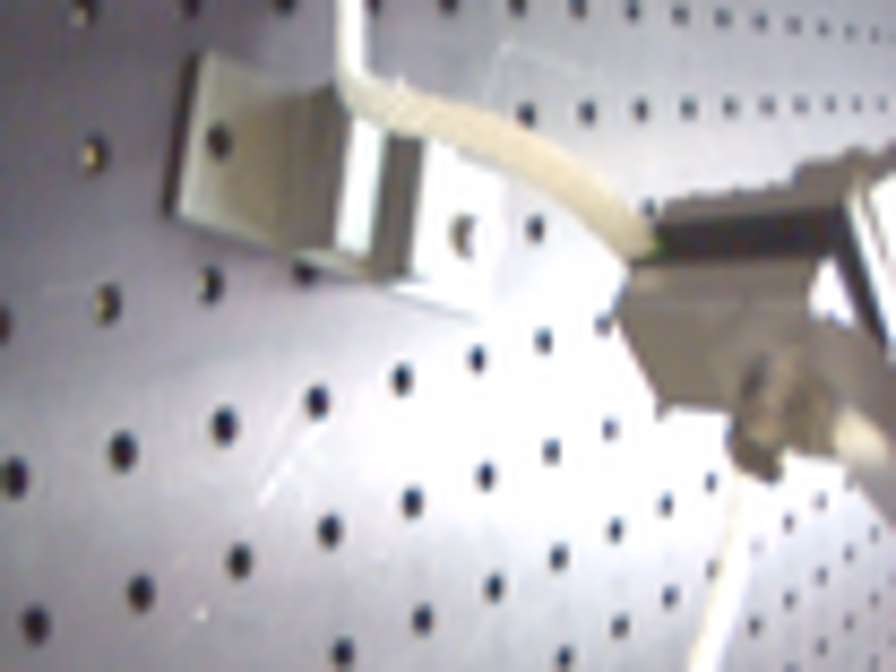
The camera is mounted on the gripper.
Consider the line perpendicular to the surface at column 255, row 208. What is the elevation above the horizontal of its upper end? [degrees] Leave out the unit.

89

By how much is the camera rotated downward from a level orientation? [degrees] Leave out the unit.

54

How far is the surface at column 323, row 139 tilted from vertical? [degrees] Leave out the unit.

1

